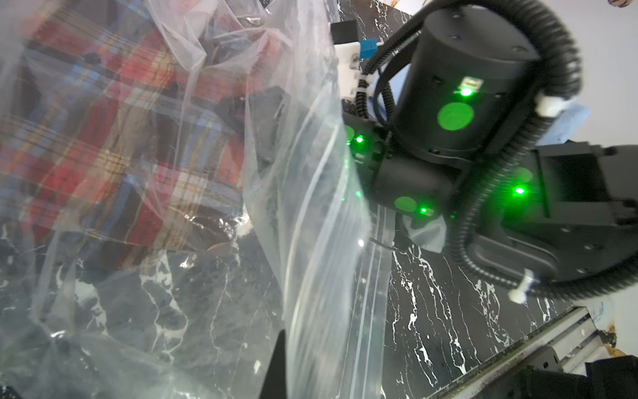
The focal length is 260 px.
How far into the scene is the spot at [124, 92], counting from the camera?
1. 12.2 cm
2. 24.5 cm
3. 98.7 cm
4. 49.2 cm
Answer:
2
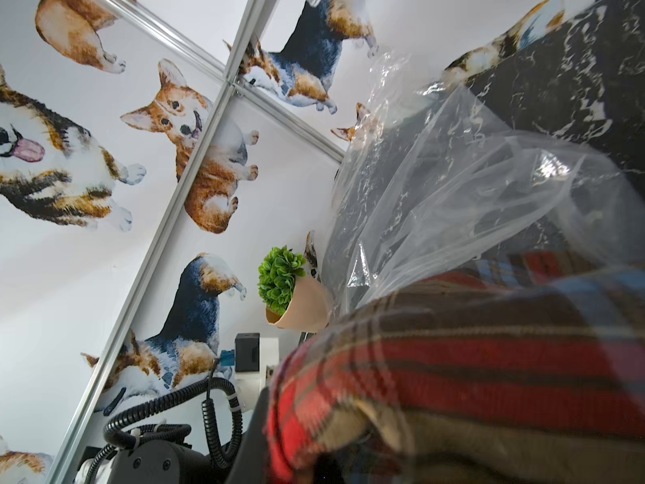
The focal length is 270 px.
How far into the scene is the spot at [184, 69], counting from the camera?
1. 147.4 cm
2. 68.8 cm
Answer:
2
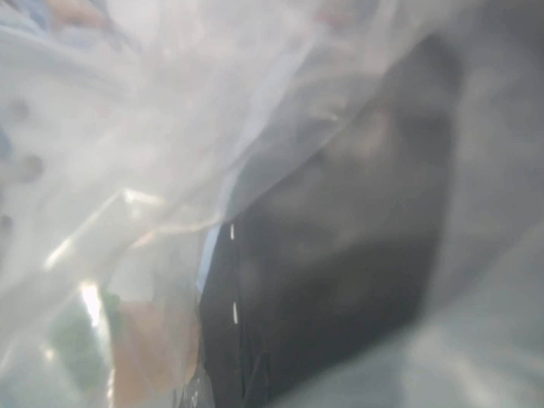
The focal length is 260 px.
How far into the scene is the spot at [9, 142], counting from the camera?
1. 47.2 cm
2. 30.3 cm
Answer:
1
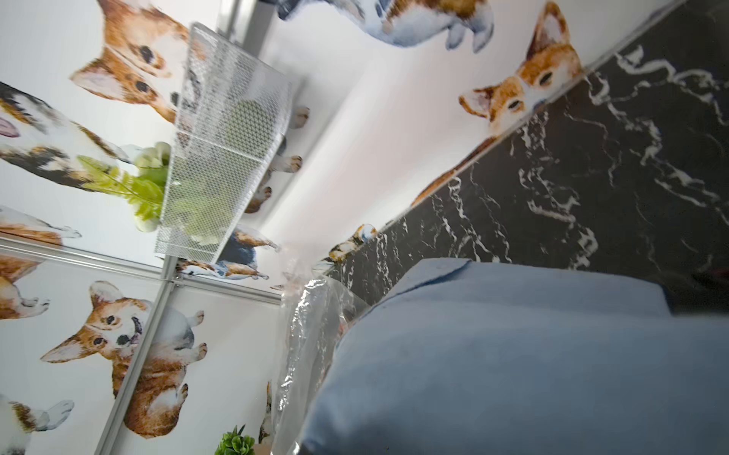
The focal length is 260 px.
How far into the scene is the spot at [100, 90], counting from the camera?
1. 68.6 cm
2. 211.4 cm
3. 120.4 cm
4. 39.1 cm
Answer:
4
